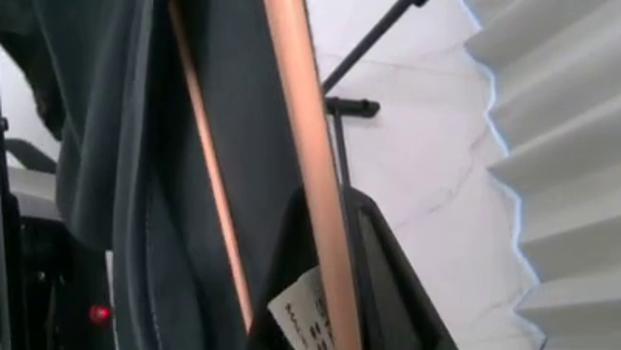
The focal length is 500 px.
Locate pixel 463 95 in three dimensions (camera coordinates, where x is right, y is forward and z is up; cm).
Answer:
(46.2, 156.5, 23.9)

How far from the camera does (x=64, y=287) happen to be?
78.1 centimetres

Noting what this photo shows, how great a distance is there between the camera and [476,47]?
5.250ft

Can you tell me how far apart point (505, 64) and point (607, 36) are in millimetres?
337

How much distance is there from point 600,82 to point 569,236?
39.0 cm

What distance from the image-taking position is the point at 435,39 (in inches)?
62.54

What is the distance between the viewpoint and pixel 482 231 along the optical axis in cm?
143.0

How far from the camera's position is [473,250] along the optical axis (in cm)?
139.8

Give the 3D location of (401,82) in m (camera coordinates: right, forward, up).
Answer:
(0.260, 1.479, 0.262)

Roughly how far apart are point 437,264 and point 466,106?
20.21 inches

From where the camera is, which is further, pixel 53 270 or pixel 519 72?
pixel 519 72

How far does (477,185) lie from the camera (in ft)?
4.84

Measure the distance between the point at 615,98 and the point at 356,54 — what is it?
65.4cm

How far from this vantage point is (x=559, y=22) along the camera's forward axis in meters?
1.39

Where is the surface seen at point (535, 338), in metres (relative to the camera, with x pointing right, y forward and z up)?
(0.624, 1.386, -0.456)

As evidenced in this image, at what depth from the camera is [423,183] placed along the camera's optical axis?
139.8 centimetres

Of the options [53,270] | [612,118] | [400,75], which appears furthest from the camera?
[400,75]

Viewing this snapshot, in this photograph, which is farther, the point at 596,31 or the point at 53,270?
the point at 596,31

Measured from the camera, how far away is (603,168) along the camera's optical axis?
1272mm

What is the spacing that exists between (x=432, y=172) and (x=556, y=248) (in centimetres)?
38.5

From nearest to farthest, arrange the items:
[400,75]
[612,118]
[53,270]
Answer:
[53,270] < [612,118] < [400,75]

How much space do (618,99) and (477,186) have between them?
40.8 cm

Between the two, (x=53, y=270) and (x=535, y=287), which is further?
(x=535, y=287)
